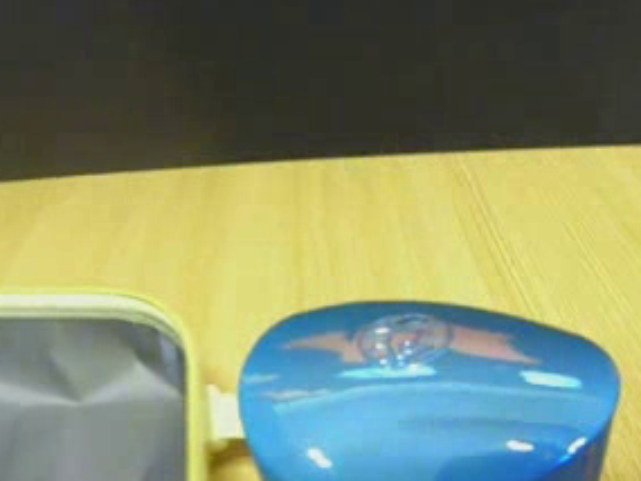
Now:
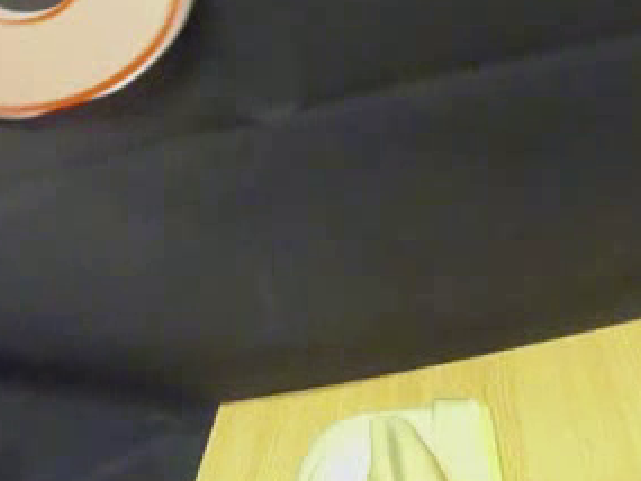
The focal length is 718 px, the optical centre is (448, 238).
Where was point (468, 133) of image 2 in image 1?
out of view
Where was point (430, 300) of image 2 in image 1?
out of view
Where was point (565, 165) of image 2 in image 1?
out of view
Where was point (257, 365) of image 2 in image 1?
out of view
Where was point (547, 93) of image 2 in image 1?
out of view
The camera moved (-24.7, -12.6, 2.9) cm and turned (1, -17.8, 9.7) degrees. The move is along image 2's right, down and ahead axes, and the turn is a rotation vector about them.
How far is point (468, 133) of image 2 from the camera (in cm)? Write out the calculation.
Match in image 1: out of view, so can't triangulate
Depth ~ 48.8 cm
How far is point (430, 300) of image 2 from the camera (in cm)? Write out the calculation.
Match in image 1: out of view, so can't triangulate
Depth ~ 60.1 cm
